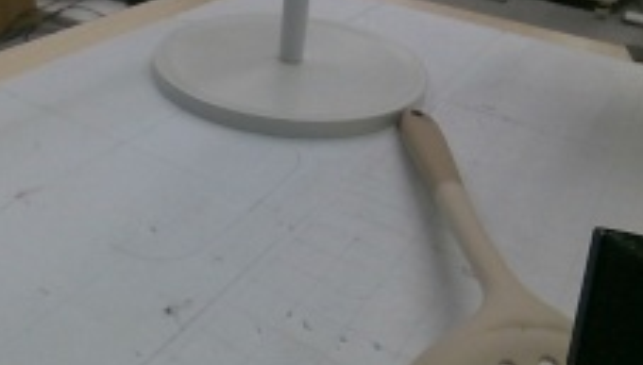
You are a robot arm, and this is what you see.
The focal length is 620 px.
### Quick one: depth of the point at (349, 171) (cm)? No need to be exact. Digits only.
38

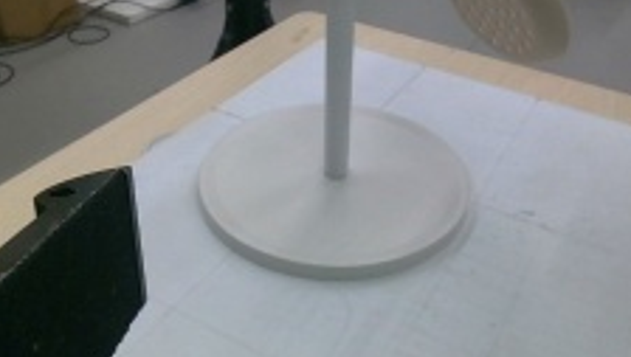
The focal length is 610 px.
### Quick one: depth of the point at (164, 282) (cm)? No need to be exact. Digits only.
40

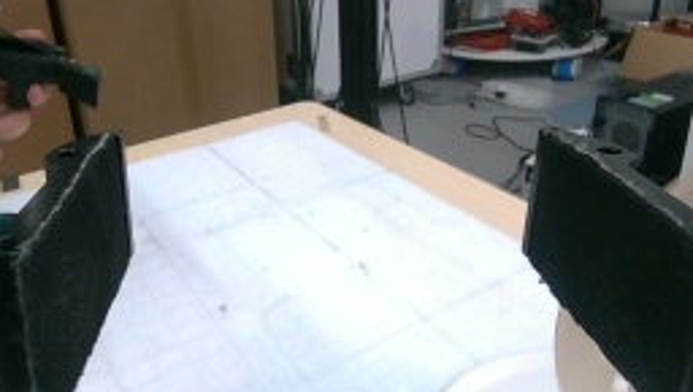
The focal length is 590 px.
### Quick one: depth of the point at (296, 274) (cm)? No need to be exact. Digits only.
49

